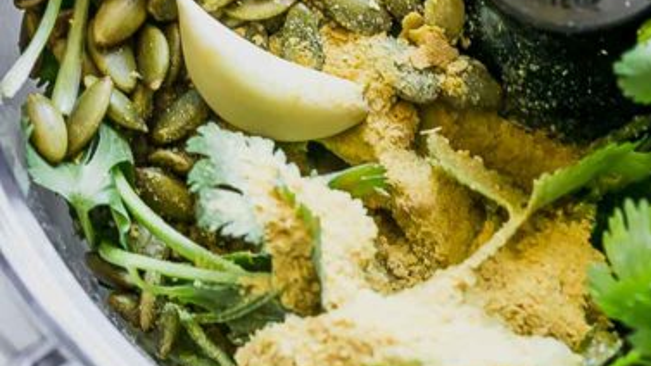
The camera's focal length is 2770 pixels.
the peeled garlic clove located at (x=263, y=83) width estimate	13 mm
the peeled garlic clove located at (x=263, y=83) tip-to-tip length	32 mm
the peeled garlic clove located at (x=263, y=83) depth	448 mm
